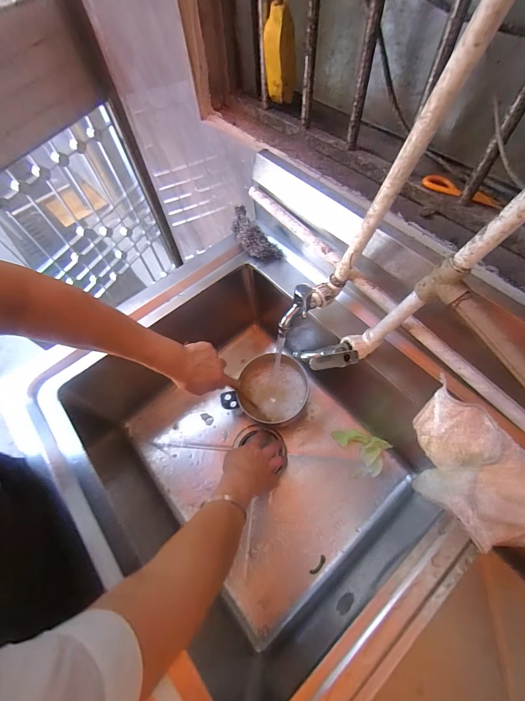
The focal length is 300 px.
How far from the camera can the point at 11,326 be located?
0.335 metres

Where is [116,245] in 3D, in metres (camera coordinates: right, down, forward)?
(-0.543, -0.391, 1.116)

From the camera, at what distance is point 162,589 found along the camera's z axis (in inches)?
10.40

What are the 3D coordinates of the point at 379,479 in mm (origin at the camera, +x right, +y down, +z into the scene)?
(234, 257, 597)

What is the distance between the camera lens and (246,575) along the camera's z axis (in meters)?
0.538

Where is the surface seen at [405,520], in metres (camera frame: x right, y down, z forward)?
(0.261, 0.310, 0.546)

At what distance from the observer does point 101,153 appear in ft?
3.053

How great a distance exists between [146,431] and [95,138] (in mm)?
879

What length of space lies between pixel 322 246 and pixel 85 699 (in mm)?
519

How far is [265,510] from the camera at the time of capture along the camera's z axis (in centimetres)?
59.0

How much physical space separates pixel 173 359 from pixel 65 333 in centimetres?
14.0

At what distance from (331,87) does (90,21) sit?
0.659 metres

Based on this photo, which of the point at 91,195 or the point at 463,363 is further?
the point at 91,195

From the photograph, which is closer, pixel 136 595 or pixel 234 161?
pixel 136 595

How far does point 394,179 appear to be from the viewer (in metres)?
0.310

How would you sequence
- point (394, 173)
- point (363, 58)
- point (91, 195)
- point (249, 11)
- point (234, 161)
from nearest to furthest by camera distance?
point (394, 173) < point (363, 58) < point (249, 11) < point (91, 195) < point (234, 161)

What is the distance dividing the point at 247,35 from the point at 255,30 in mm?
38

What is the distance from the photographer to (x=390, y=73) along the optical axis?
0.449 meters

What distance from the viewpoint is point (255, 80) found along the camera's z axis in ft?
1.888

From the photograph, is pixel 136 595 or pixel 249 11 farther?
pixel 249 11

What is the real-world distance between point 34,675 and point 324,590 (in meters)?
0.477

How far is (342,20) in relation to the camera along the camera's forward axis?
0.451 meters

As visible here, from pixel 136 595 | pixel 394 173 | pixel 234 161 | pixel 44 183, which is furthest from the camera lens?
pixel 234 161
